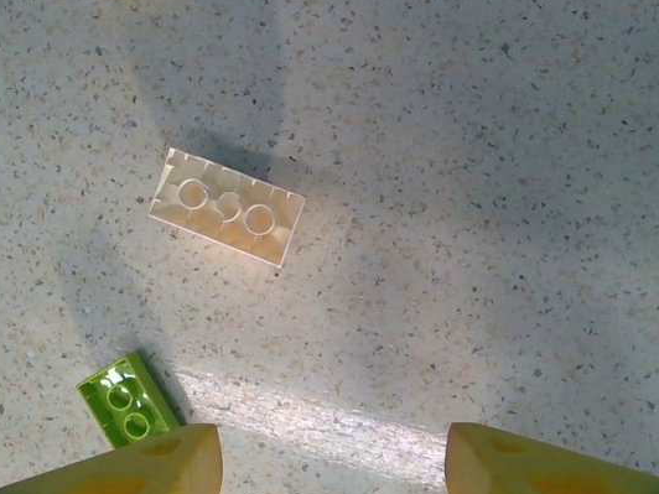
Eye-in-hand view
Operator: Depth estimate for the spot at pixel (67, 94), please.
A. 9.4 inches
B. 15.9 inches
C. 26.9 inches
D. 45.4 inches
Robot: A. 9.4 inches
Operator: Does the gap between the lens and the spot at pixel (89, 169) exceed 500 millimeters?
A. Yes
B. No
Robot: B. No
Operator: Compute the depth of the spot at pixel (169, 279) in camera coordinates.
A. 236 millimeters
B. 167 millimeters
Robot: A. 236 millimeters
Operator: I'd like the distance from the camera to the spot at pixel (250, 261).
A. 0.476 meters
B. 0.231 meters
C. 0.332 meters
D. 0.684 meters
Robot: B. 0.231 meters
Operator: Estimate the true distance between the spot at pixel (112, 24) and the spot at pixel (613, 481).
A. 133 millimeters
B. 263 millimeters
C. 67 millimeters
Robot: B. 263 millimeters
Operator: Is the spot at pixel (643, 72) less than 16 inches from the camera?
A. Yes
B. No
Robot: A. Yes
